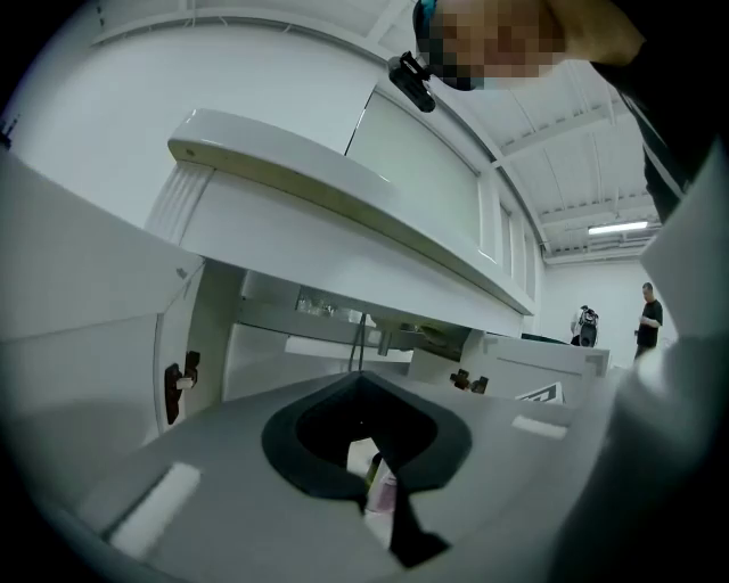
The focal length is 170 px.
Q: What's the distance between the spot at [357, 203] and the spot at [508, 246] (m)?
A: 2.91 metres.
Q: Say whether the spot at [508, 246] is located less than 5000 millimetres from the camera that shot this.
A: Yes.
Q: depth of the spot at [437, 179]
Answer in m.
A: 1.27 metres.
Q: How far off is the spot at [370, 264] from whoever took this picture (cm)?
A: 20 centimetres.
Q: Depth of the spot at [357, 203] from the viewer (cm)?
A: 16 centimetres.
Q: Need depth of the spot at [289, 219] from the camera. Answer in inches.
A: 6 inches.
